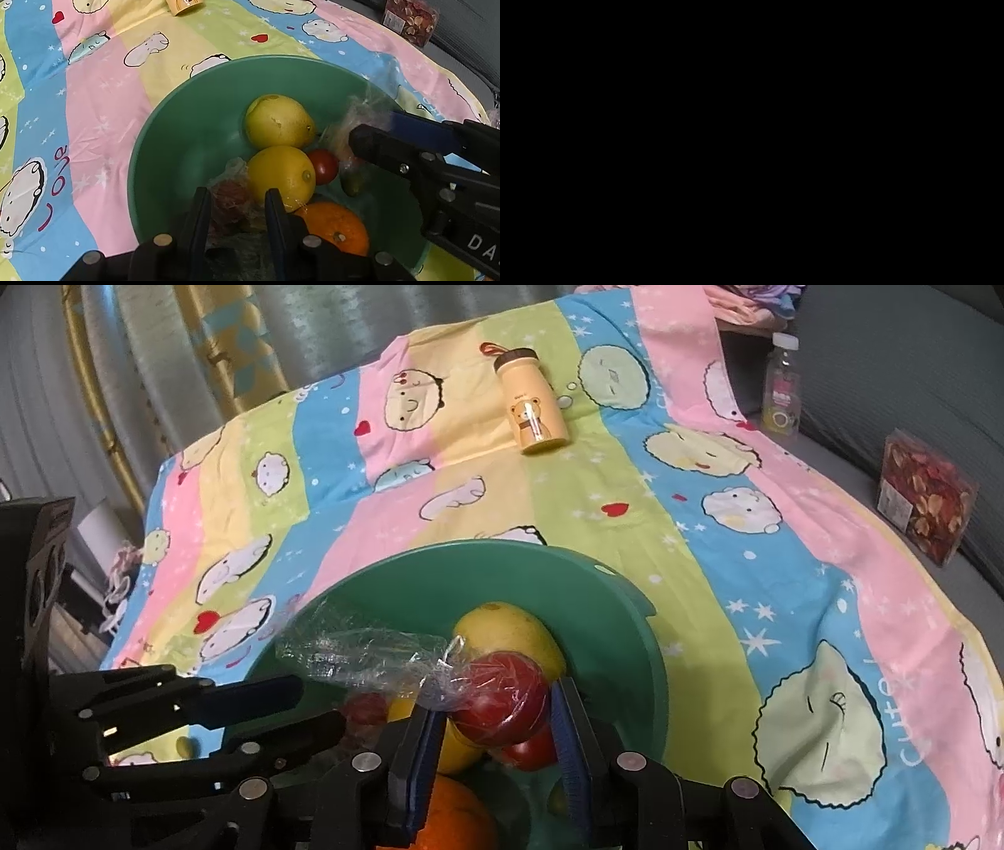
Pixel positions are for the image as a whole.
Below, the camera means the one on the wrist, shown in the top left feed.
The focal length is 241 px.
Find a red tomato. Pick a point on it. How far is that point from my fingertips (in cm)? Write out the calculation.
Where the fingertips would meet: pixel (241, 197), depth ≈ 13.1 cm
Red tomato: pixel (323, 165), depth ≈ 19.2 cm
Forward = object depth − fingertip depth = 19.2 − 13.1 = 6.1 cm
Right of the fingertips ≈ 6.9 cm
Down from the fingertips ≈ -0.8 cm
Straight-line distance = √(forward² + right² + down²) = √(6.1² + 6.9² + (-0.8)²) = 9.2 cm
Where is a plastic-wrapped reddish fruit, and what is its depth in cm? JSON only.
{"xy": [228, 198], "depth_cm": 15.8}
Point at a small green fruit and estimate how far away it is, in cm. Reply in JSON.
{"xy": [352, 184], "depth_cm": 19.2}
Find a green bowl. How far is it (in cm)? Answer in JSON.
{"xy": [177, 130], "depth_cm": 18.1}
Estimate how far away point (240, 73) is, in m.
0.203
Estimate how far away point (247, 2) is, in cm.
46.2
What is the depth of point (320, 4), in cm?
49.0
